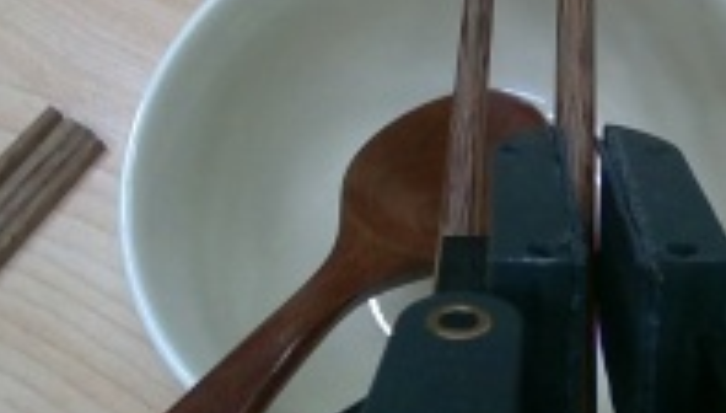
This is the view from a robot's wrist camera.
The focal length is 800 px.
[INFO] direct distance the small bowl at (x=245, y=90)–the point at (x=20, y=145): 3.9 inches
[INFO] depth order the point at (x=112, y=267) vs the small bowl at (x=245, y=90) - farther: the point at (x=112, y=267)
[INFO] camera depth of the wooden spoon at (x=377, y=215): 6.4 inches
